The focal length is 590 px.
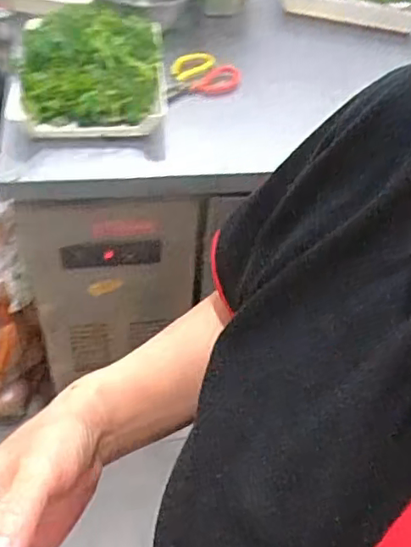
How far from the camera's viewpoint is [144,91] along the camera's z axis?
97.7cm

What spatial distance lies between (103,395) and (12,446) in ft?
0.199

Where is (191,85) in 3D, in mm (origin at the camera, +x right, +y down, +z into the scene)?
(-24, -339, 1082)

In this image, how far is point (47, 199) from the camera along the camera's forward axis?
3.015 feet

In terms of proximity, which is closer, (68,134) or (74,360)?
(68,134)

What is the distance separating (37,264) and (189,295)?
29.3 centimetres

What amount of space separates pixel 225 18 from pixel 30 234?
660mm

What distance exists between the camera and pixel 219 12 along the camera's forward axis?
4.075 feet

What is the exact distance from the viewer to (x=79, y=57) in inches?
37.71

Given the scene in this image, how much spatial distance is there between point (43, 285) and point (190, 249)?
0.894 feet

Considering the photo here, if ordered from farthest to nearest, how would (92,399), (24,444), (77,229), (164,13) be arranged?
1. (164,13)
2. (77,229)
3. (92,399)
4. (24,444)

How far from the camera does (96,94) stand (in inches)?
37.56

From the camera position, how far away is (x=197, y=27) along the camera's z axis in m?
1.228

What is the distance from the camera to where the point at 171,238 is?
3.395 feet

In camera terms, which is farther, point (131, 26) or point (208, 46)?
point (208, 46)

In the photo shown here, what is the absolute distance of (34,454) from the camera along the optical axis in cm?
29.5

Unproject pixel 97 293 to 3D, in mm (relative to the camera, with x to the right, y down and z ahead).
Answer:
(-199, 37, 1108)

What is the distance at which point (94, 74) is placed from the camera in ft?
3.163

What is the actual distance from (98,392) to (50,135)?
0.684 m

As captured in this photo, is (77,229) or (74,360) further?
(74,360)

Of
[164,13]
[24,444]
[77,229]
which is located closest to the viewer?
[24,444]

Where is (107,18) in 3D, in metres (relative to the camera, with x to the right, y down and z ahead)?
(-0.168, -0.438, 1.034)

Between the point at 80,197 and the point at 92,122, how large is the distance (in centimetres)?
12.3
